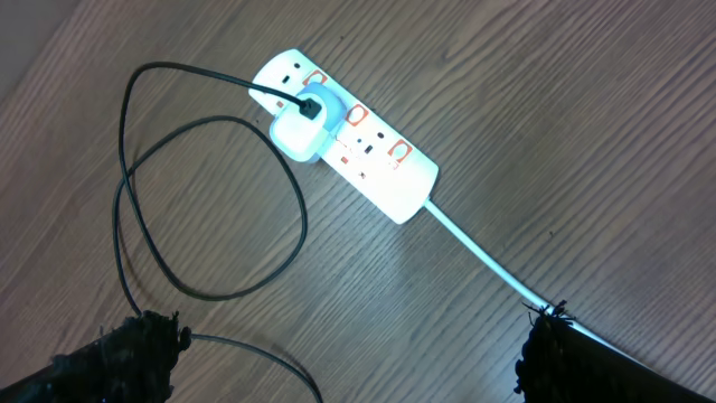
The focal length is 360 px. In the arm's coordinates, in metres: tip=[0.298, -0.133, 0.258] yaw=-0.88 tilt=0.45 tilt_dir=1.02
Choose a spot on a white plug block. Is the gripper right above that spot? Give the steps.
White plug block: at (384, 166)
Where the gripper would land: (398, 234)
Gap right in the picture ≈ -0.012 m
Gap up in the picture ≈ 0.066 m
Picture right, in the arm's axes = (cos(yaw), sin(yaw)) = (cos(-0.88), sin(-0.88)) = (0.637, -0.771)
Picture up, in the arm's axes = (-sin(yaw), cos(yaw)) = (0.771, 0.637)
Move = gap right × picture right + gap up × picture up = -0.012 × (0.637, -0.771) + 0.066 × (0.771, 0.637) = (0.043, 0.051) m
Target = tip + move = (0.298, -0.133) + (0.043, 0.051) = (0.341, -0.082) m
Length of the move = √(0.043² + 0.051²) = 0.067 m
Lined up (within 0.02 m)? 0.067 ≥ 0.02, so no
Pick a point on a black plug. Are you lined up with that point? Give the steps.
Black plug: at (309, 110)
Where the gripper would land: (398, 234)
Gap right in the picture ≈ -0.071 m
Gap up in the picture ≈ 0.109 m
Picture right, in the arm's axes = (cos(yaw), sin(yaw)) = (cos(-0.88), sin(-0.88)) = (0.637, -0.771)
Picture up, in the arm's axes = (-sin(yaw), cos(yaw)) = (0.771, 0.637)
Move = gap right × picture right + gap up × picture up = -0.071 × (0.637, -0.771) + 0.109 × (0.771, 0.637) = (0.039, 0.124) m
Target = tip + move = (0.298, -0.133) + (0.039, 0.124) = (0.337, -0.009) m
Length of the move = √(0.039² + 0.124²) = 0.130 m
Lined up (within 0.02 m)? 0.130 ≥ 0.02, so no
